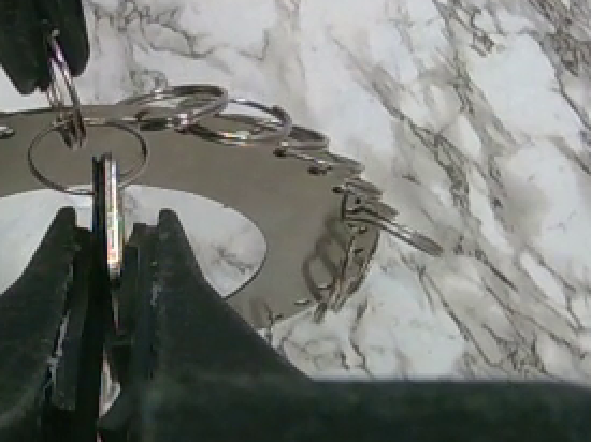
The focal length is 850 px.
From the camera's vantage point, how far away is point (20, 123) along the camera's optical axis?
14.2 cm

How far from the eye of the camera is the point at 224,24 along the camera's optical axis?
1.248 ft

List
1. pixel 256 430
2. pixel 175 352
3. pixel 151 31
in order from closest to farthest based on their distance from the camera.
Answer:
pixel 256 430, pixel 175 352, pixel 151 31

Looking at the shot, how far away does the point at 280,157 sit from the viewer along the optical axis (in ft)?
0.551

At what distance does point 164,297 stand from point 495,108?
308 millimetres

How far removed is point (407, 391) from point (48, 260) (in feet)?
0.282

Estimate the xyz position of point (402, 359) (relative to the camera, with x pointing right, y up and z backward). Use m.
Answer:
(0.037, -0.049, -0.321)

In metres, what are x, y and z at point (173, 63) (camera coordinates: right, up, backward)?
(-0.054, 0.070, -0.366)

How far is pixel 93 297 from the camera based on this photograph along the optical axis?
113 millimetres

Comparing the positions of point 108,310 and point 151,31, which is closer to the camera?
point 108,310

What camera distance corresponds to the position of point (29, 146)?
0.147 m

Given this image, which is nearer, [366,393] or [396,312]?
[366,393]

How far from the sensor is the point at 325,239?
0.638 ft

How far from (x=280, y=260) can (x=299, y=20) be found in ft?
0.710

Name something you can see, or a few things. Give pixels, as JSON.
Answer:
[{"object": "keyring", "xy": [213, 174]}]

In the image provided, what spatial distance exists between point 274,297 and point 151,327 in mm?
120

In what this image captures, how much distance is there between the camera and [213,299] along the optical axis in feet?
0.331

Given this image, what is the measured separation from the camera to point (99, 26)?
1.210 ft
